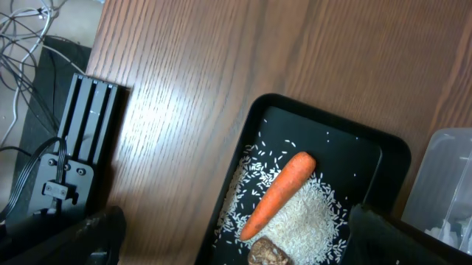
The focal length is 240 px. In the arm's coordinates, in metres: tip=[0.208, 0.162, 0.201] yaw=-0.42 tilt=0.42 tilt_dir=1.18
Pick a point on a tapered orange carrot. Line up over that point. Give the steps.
Tapered orange carrot: pixel (279, 193)
Spot straight below the gripper: (239, 154)
Offset right in the picture ~ 0.048 m
Offset up in the picture ~ -0.043 m
Picture right, in the arm's axes = (cos(yaw), sin(yaw)) = (cos(-0.42), sin(-0.42)) = (0.913, -0.408)
Picture up, in the arm's axes = (-sin(yaw), cos(yaw)) = (0.408, 0.913)
Move = offset right * picture right + offset up * picture up = 0.048 * (0.913, -0.408) + (-0.043) * (0.408, 0.913) = (0.026, -0.059) m
Target = tip + move = (0.208, 0.162) + (0.026, -0.059) = (0.234, 0.103) m
Length of the move = sqrt(0.026**2 + (-0.059)**2) = 0.064 m
Lined up already (within 0.02 m)? 0.064 >= 0.02, so no
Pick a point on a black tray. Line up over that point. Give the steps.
Black tray: pixel (369, 147)
Spot straight below the gripper: (239, 154)
Offset right in the picture ~ 0.162 m
Offset up in the picture ~ 0.010 m
Picture right, in the arm's axes = (cos(yaw), sin(yaw)) = (cos(-0.42), sin(-0.42)) = (0.913, -0.408)
Picture up, in the arm's axes = (-sin(yaw), cos(yaw)) = (0.408, 0.913)
Move = offset right * picture right + offset up * picture up = 0.162 * (0.913, -0.408) + 0.010 * (0.408, 0.913) = (0.152, -0.057) m
Target = tip + move = (0.208, 0.162) + (0.152, -0.057) = (0.360, 0.105) m
Length of the move = sqrt(0.152**2 + (-0.057)**2) = 0.162 m
Lined up already (within 0.02 m)? 0.162 >= 0.02, so no
